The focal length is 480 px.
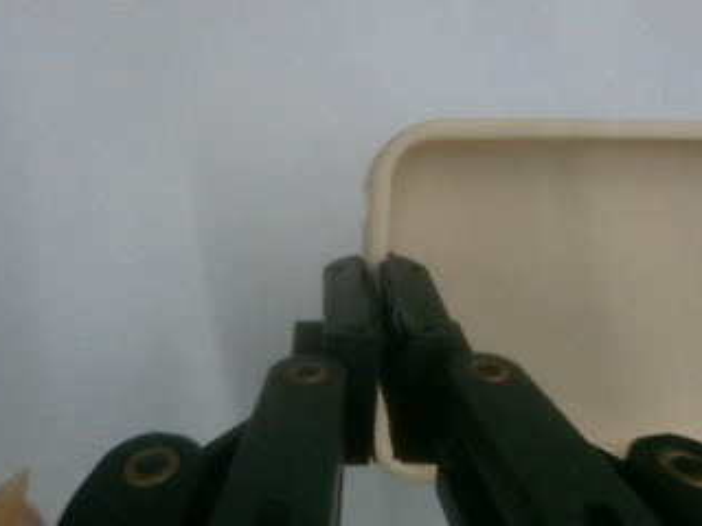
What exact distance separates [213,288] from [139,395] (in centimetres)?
4.1

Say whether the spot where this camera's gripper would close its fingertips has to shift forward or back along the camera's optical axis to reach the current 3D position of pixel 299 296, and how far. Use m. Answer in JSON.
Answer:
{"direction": "forward", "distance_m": 0.060}

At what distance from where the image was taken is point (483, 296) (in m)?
0.099

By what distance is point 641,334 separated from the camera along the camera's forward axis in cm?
10.2

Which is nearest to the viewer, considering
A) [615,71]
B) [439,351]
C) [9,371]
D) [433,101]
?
[439,351]

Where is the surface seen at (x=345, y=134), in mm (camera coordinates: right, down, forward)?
(-3, -53, 197)

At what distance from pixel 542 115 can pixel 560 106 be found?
14mm

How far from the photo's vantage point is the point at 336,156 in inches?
7.60

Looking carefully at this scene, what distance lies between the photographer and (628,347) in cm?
10.2

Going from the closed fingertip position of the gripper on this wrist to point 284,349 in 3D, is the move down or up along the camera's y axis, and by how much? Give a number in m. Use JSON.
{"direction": "down", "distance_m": 0.022}

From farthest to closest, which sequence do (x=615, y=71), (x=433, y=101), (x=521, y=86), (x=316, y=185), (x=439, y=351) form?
(x=615, y=71) → (x=521, y=86) → (x=433, y=101) → (x=316, y=185) → (x=439, y=351)

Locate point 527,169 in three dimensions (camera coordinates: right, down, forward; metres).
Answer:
(0.034, -0.018, 0.094)

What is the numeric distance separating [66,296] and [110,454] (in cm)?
10.1

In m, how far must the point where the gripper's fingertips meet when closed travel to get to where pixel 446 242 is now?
0.026

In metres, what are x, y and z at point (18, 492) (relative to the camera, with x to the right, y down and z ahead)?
(-0.094, 0.065, 0.128)

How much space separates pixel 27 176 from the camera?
0.491ft

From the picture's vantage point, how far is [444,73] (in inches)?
8.87

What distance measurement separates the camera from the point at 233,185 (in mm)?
174

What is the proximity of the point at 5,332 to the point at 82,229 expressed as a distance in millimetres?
38

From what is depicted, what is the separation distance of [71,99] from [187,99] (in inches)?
1.55

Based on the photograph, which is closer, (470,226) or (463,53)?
(470,226)

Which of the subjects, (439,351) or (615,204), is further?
(615,204)

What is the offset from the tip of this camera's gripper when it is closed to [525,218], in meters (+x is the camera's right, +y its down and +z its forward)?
(0.031, -0.017, -0.017)

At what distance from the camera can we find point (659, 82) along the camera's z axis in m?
0.284

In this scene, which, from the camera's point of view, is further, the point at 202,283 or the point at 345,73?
the point at 345,73

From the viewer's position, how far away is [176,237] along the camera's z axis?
0.162 meters

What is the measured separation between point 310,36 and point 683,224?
0.162 m
